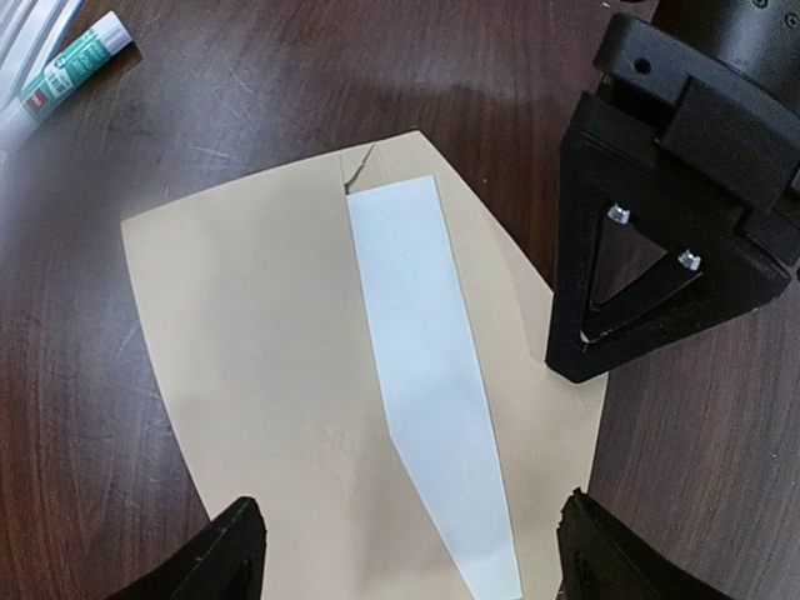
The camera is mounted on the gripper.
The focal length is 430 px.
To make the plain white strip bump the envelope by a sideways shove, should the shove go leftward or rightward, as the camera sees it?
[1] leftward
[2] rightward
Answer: [1]
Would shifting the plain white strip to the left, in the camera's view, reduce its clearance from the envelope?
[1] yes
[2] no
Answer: [1]
